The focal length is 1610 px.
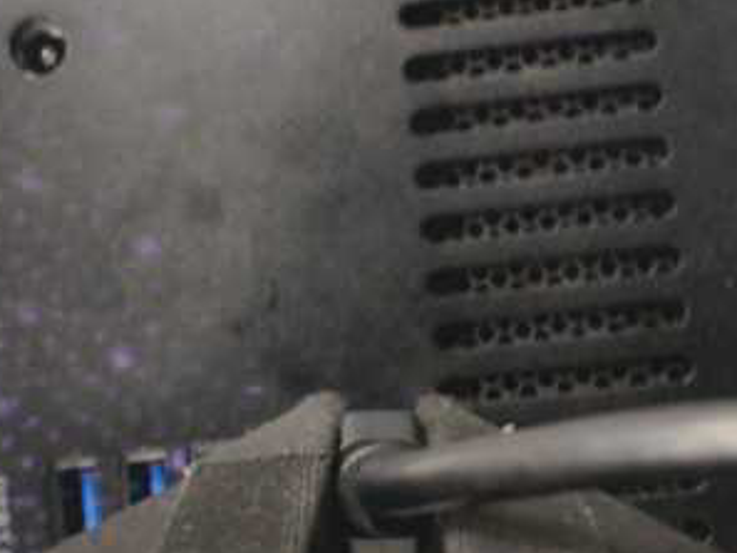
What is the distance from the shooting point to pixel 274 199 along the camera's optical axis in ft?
0.607

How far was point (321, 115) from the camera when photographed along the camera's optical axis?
0.186 m

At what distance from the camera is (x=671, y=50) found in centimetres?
18.3

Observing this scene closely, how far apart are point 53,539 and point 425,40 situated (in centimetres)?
7.1

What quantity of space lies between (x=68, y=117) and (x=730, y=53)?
0.248 feet

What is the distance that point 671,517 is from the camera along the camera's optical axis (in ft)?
0.600

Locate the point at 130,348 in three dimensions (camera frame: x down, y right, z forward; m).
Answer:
(0.008, -0.027, 0.184)

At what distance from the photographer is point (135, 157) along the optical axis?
7.36 inches

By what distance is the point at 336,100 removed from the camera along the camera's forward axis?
0.609ft

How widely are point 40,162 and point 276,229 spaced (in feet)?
0.093

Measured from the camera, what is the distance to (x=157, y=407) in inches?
7.22

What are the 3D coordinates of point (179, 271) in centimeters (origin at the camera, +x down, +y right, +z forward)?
(-0.1, -2.1, 18.5)

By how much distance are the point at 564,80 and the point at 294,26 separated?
31 millimetres

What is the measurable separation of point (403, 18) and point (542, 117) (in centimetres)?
2.0

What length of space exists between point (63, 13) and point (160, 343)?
4.0cm

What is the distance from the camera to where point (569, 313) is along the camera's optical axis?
18.3 cm

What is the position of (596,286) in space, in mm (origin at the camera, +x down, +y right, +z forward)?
(1, 26, 181)

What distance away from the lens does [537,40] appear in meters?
0.184
